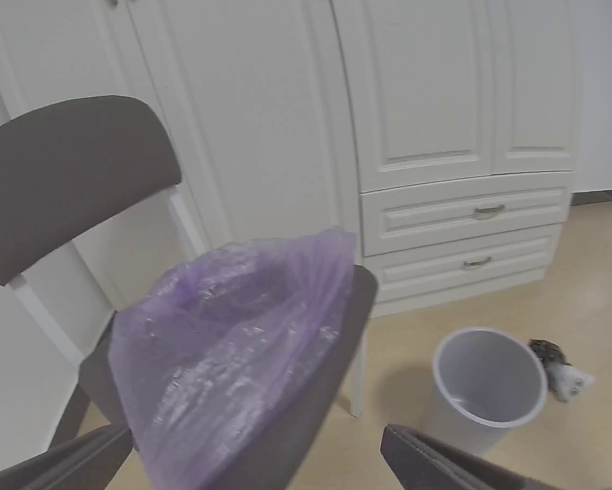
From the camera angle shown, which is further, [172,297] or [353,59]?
[353,59]

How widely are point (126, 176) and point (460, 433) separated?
0.753 m

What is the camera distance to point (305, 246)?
0.419 meters

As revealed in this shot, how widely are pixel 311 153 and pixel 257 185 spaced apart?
0.147 metres

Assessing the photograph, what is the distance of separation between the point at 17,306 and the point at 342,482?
100.9 centimetres

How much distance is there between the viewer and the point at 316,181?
0.672 metres

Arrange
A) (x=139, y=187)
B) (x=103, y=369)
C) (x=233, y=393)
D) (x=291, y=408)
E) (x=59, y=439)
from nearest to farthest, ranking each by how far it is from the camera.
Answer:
1. (x=233, y=393)
2. (x=291, y=408)
3. (x=103, y=369)
4. (x=139, y=187)
5. (x=59, y=439)

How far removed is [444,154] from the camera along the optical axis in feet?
2.245

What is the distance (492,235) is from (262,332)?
33.89 inches

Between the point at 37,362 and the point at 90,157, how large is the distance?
70.2 centimetres

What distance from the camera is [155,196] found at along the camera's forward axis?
615mm

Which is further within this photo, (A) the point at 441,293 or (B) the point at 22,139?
(A) the point at 441,293

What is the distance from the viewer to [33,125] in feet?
0.887

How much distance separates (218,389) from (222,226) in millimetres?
538

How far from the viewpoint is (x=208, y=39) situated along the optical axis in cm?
48.7

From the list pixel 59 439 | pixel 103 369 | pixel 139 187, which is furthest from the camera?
pixel 59 439

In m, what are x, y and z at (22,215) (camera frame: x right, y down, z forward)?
(-0.372, -0.059, 0.254)

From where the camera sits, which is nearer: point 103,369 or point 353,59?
point 103,369

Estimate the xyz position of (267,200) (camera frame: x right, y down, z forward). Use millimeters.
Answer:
(-91, -109, 675)

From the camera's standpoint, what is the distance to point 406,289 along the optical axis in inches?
34.40

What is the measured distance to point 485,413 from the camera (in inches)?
22.01

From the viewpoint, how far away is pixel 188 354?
22.4 cm

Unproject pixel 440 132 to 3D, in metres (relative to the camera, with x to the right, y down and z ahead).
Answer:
(0.335, -0.282, 0.656)
